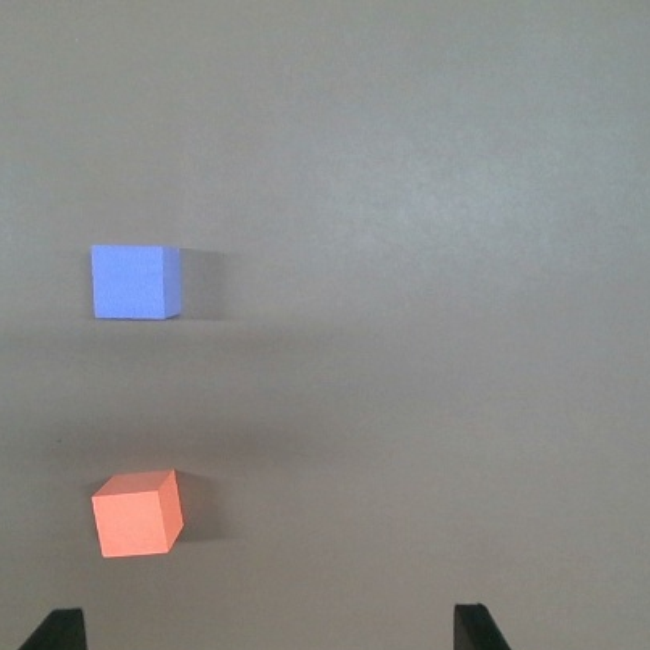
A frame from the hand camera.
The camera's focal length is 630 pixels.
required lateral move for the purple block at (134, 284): left
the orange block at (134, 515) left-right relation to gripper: left
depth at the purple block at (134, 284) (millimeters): 516
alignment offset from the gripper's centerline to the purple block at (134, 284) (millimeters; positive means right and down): [-132, -105]
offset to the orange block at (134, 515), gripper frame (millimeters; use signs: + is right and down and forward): [-146, 100, 392]
